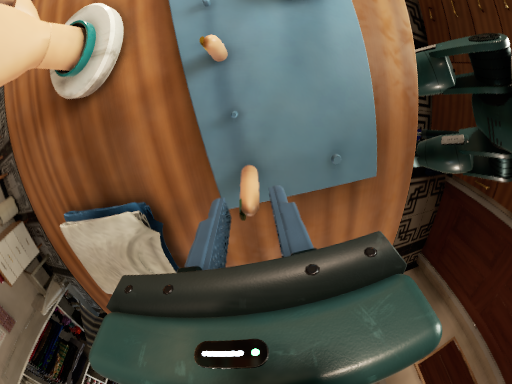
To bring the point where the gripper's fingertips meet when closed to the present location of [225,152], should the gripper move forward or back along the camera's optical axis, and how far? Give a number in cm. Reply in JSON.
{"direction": "forward", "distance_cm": 4.9}

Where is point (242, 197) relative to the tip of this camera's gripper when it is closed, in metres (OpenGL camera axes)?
(-0.005, 0.005, 0.006)

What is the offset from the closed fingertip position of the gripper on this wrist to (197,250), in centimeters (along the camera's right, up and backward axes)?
(-2.5, -2.2, 5.6)

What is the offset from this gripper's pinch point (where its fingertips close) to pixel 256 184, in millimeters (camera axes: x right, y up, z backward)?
(6, 15, -17)

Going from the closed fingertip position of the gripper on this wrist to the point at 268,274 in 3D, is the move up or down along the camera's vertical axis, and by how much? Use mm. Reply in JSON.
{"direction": "down", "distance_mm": 18}

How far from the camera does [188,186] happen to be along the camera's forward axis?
22.7cm

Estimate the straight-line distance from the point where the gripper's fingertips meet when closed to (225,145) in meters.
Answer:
0.078

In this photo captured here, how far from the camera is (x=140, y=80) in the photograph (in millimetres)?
168

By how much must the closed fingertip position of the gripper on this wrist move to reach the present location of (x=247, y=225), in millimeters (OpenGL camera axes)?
(-6, -36, -102)

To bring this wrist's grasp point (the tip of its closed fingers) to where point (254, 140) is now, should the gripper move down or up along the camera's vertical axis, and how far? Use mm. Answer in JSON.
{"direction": "up", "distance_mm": 62}

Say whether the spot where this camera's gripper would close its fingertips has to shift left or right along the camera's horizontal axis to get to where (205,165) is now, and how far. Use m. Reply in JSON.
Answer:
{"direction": "left", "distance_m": 0.053}

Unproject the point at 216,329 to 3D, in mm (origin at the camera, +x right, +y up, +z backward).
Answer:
(-11, -37, -43)

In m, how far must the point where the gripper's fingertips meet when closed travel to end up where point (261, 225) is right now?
0.110

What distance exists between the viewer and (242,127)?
0.191 metres

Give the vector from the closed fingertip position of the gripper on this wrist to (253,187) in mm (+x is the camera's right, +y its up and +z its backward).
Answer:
(3, 12, -5)

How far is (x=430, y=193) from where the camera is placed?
119.0 centimetres

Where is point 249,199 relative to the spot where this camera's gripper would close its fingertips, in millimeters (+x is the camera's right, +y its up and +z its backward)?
(1, 3, 13)

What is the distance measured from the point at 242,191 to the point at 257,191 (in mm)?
12

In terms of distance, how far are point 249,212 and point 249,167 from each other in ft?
0.252

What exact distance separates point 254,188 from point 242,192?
11 mm
